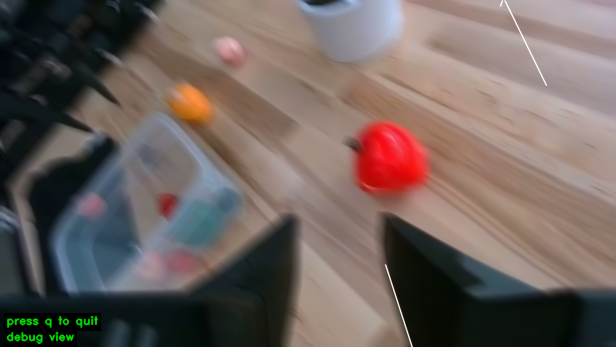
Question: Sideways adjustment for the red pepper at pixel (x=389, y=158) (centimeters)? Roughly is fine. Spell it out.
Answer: Right: five centimetres.

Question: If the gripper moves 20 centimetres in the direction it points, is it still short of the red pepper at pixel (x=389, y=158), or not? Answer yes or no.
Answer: No.

